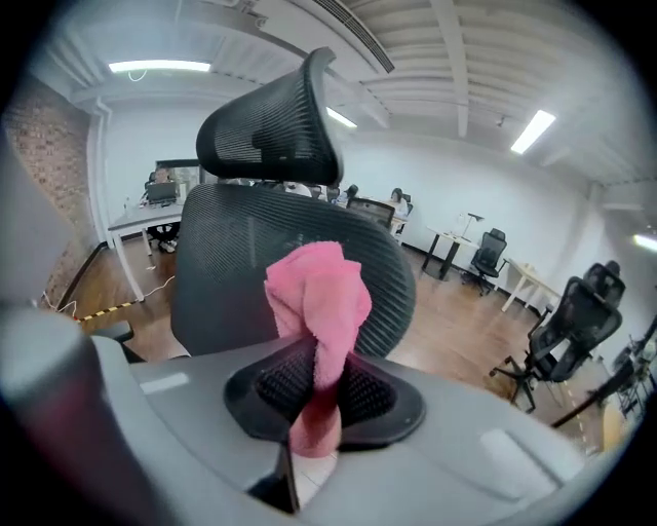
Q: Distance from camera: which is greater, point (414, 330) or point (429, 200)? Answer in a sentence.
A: The more distant is point (429, 200).
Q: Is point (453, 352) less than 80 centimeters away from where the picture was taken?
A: Nope.
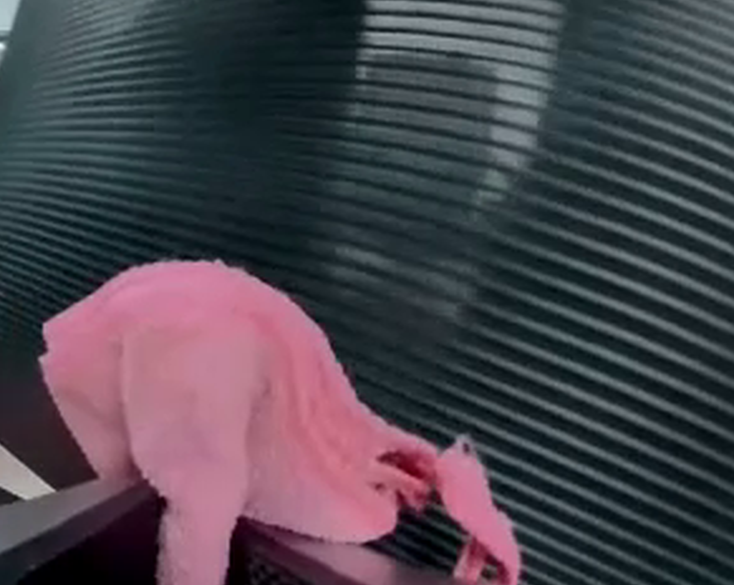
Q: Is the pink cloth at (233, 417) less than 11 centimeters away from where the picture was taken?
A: Yep.
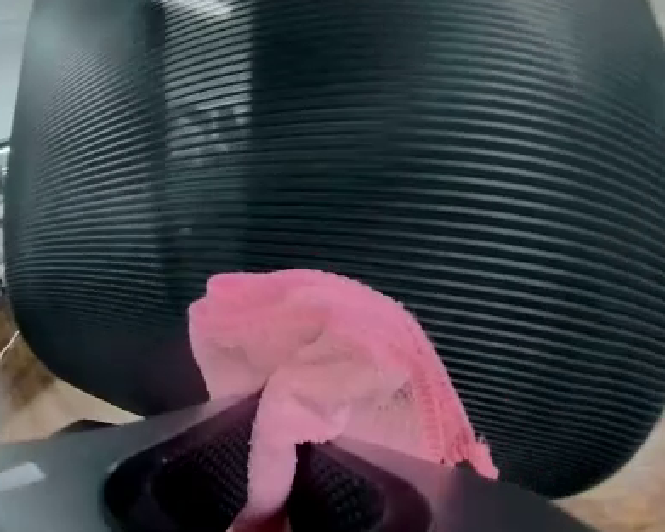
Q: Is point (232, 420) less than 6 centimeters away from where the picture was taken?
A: Nope.
